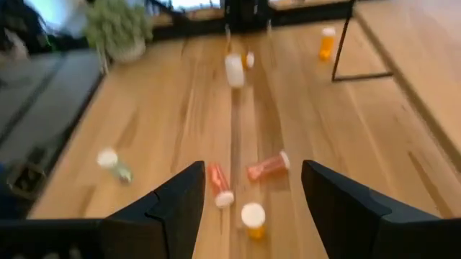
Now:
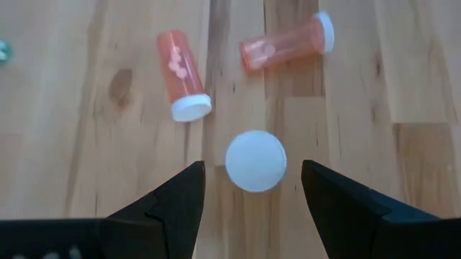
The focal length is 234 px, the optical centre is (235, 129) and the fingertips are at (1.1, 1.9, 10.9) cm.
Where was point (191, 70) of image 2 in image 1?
[223, 180]
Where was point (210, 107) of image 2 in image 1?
[233, 199]
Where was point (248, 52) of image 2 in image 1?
[250, 171]
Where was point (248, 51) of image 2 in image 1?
[250, 170]
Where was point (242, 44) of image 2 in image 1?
[246, 166]
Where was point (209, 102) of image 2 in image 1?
[232, 196]
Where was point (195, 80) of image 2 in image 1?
[225, 185]
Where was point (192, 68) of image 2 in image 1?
[223, 179]
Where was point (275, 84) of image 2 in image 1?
[265, 186]
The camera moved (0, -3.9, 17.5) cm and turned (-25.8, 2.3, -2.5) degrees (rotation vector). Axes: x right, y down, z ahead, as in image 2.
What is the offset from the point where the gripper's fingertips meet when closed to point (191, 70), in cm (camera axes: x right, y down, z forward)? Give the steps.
Match in image 1: (223, 180)
Lens distortion: small
Corrected for the turn = (223, 180) rotated by (25.8, -2.3, 2.5) degrees = (213, 72)
Disparity in x = 213 - 191 = 22 px
Pixels from centre = 213 - 235 = -22 px
Depth = (focal length · move right - pixels from centre · move ahead) / disparity = (234 · 0 - (-22) · 17.5) / 22 = (0 - (-385)) / 22 = 385 / 22 = 17.5 cm
Right of the camera = (x - centre x) · depth / focal length = (191 - 235) · 17.5 / 234 = -3.3 cm
Down from the camera = (y - centre y) · depth / focal length = (70 - 129) · 17.5 / 234 = -4.4 cm
From the fingertips = (right, down, depth) - fingertips = (-3.3, -4.4, 17.5) - (1.1, 1.9, 10.9) = (-4.4, -6.3, 6.6) cm
Would closing now pinch that exact spot? no
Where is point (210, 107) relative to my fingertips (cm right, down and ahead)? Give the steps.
Match in image 1: (233, 199)
Lens distortion: small, but the shift is too small to rely on once the turn is undone
Depth ≈ 15.7 cm
Right of the camera = (x - centre x) · depth / focal length = (210 - 235) · 15.7 / 234 = -1.7 cm
Down from the camera = (y - centre y) · depth / focal length = (107 - 129) · 15.7 / 234 = -1.5 cm
From the fingertips = (right, down, depth) - fingertips = (-1.7, -1.5, 15.7) - (1.1, 1.9, 10.9) = (-2.8, -3.4, 4.8) cm
Would closing now pinch that exact spot? no
